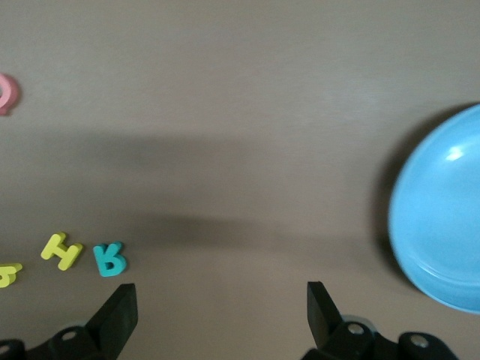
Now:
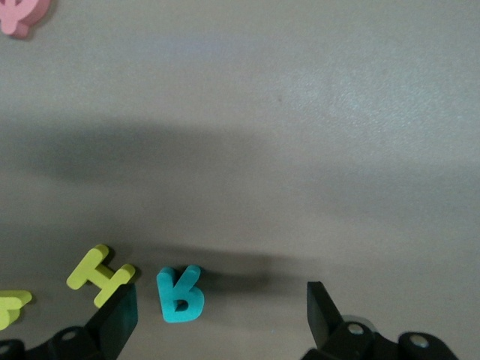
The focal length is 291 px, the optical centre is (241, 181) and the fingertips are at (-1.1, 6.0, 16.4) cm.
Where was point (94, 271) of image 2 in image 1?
[56, 247]
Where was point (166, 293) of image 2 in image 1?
[100, 258]
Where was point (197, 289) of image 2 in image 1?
[119, 255]
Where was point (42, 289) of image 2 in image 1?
[27, 260]
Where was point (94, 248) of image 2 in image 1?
[56, 234]
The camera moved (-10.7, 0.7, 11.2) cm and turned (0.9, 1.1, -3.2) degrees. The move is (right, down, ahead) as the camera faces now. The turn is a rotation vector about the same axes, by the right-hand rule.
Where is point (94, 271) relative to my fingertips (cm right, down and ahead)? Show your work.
Match in image 1: (56, 247)
Lens distortion: small
With the camera's turn undone = (56, 247) rotated by (-0.9, -1.1, 3.2) degrees = (44, 242)
Disparity in x = 44 - 94 = -50 px
Pixels from centre = 44 - 241 = -197 px
Depth = (focal length * move right - pixels from centre * move ahead) / disparity = (291 * (-10.7) - (-197) * 11.2) / (-50) = (-3113.7 - (-2206.4)) / (-50) = -907.3 / (-50) = 18.1 cm
Right of the camera = (x - centre x) * depth / focal length = (94 - 241) * 18.1 / 291 = -9.1 cm
Down from the camera = (y - centre y) * depth / focal length = (271 - 181) * 18.1 / 291 = 5.6 cm
Offset = (right, down, depth) - fingertips = (-9.1, 5.6, 18.1) - (-1.1, 6.0, 16.4) = (-8.0, -0.4, 1.7) cm
Between the fingers? no
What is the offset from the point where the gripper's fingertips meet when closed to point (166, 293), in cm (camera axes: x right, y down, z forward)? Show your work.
Match in image 1: (100, 258)
Lens distortion: small
With the camera's turn undone = (100, 258) rotated by (-0.9, -1.1, 3.2) degrees = (88, 255)
Disparity in x = 88 - 166 = -78 px
Pixels from centre = 88 - 241 = -153 px
Depth = (focal length * move right - pixels from centre * move ahead) / disparity = (291 * (-10.7) - (-153) * 11.2) / (-78) = (-3113.7 - (-1713.6)) / (-78) = -1400.1 / (-78) = 17.9 cm
Right of the camera = (x - centre x) * depth / focal length = (166 - 241) * 17.9 / 291 = -4.6 cm
Down from the camera = (y - centre y) * depth / focal length = (293 - 181) * 17.9 / 291 = 6.9 cm
Offset = (right, down, depth) - fingertips = (-4.6, 6.9, 17.9) - (-1.1, 6.0, 16.4) = (-3.5, 0.9, 1.5) cm
Between the fingers? maybe
